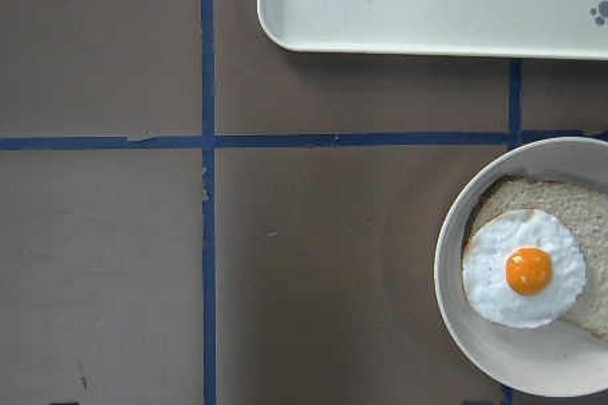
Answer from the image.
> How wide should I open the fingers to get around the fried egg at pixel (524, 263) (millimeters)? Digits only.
92
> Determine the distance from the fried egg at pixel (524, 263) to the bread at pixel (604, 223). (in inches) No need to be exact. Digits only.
3
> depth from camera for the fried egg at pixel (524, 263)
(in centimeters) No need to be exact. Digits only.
47
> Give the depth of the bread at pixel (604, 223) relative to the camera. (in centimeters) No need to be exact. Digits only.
48
